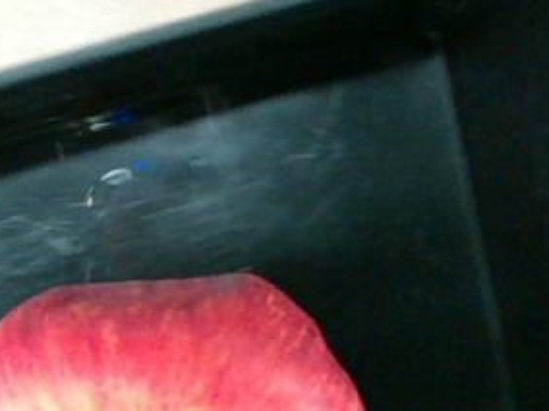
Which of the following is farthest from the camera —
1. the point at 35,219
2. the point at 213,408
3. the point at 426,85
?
the point at 426,85

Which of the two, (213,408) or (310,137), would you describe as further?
(310,137)

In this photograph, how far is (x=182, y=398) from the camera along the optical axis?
9.4cm

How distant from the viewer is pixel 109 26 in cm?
27.7

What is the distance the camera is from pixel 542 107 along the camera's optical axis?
241 millimetres

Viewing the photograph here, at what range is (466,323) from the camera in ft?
1.020

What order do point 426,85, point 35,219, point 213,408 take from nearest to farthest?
point 213,408 < point 35,219 < point 426,85

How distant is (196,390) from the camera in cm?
9.5

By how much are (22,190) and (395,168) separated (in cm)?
14.3

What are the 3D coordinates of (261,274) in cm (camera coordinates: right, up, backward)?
(-0.5, -2.8, -29.4)

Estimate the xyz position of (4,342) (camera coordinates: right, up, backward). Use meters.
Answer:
(-0.037, -0.019, -0.099)

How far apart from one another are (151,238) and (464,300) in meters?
0.130

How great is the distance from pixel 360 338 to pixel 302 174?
0.233 ft

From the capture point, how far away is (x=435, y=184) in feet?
0.994

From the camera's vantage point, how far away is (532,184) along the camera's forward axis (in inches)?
10.16

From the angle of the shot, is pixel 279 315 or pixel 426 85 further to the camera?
pixel 426 85

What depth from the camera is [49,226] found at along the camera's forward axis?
279mm

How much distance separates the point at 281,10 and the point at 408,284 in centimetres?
15.2

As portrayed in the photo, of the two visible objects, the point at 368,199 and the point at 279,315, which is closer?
the point at 279,315

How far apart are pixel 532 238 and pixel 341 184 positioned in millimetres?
73

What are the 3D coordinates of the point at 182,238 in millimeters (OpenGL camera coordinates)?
(-36, -13, -288)

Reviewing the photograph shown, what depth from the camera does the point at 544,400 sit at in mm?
291

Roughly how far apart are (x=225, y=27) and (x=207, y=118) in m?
0.100
